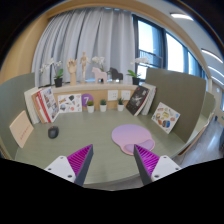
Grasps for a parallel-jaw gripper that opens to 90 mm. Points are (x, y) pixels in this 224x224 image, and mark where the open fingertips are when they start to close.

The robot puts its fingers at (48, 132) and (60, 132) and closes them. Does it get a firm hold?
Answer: Yes

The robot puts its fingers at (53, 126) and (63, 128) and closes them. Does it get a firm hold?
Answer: No

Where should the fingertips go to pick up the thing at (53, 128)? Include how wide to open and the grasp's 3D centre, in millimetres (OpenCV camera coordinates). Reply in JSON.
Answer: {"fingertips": [[47, 134], [58, 134]], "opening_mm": 84, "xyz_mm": [-345, 133, 410]}

